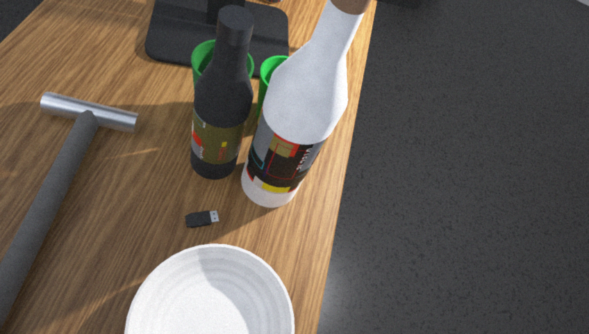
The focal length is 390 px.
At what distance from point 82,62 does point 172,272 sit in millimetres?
330

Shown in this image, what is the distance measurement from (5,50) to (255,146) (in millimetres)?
377

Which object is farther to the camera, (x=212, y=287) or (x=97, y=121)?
(x=97, y=121)

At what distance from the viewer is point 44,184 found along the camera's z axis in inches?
16.43

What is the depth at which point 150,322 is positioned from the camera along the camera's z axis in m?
0.387

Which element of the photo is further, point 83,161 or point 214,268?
point 83,161

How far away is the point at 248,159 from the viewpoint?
458mm

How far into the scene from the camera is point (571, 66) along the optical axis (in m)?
2.209

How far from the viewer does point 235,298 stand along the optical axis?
16.86 inches

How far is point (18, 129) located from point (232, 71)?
300mm

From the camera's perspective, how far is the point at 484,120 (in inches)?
69.90

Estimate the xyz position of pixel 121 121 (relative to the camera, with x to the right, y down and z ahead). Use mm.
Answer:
(-215, -56, 479)

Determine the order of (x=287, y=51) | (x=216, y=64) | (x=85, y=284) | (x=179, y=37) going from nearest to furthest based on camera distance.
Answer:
(x=216, y=64), (x=85, y=284), (x=179, y=37), (x=287, y=51)

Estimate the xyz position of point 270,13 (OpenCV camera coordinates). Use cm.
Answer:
(-4.2, -26.7, 67.4)

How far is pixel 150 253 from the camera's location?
0.432 metres

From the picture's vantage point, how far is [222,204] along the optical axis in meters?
0.484

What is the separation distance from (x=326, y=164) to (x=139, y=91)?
281 millimetres

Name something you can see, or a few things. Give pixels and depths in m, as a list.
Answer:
- bottle (223,97): 0.371 m
- plug (201,218): 0.459 m
- hammer (56,184): 0.419 m
